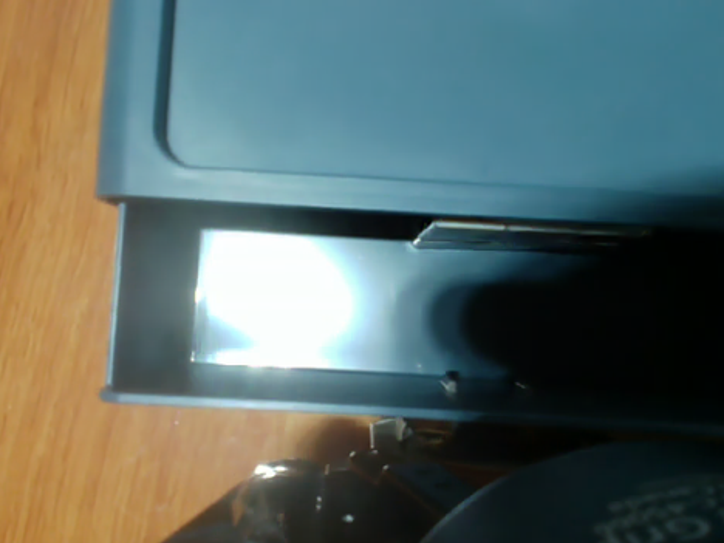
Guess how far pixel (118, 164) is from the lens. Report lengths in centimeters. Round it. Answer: 16 cm
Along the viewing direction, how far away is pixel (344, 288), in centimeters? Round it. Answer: 24 cm
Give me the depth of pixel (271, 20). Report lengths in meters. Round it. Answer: 0.17 m
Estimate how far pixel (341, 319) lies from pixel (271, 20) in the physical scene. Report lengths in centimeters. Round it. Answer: 10 cm
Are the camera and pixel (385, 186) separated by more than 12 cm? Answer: Yes
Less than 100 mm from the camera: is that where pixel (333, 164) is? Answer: No
